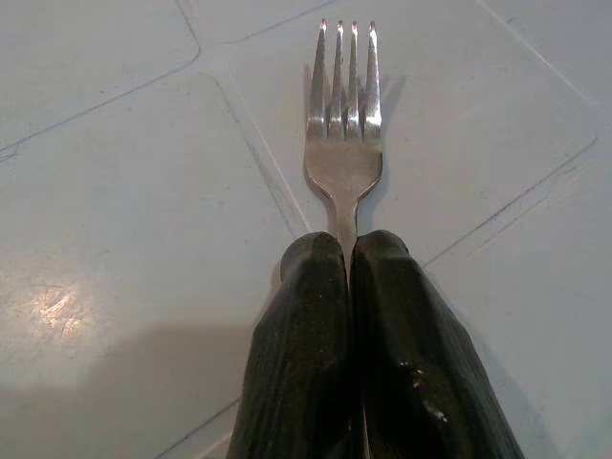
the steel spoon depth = Not found.
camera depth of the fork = 4.9 inches.
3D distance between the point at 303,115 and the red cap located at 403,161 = No red cap in this image.
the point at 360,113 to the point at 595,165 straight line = 3.0 inches.
